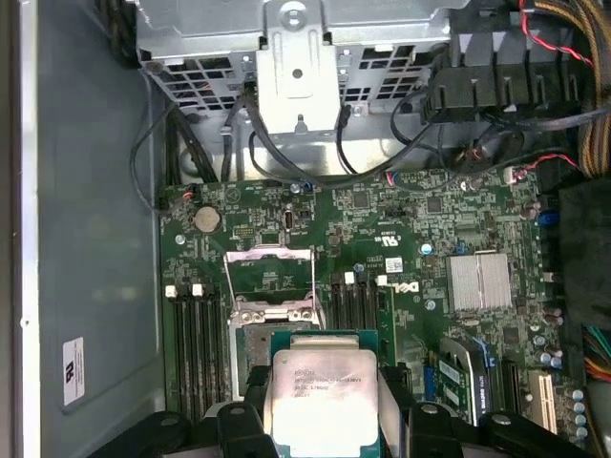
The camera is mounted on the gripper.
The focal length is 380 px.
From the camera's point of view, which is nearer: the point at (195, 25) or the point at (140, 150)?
the point at (195, 25)
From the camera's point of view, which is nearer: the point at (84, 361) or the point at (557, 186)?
the point at (84, 361)
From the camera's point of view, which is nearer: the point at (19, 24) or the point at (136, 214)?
the point at (19, 24)
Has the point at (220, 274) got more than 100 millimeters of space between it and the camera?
yes
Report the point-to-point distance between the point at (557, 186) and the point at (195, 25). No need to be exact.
278 millimeters
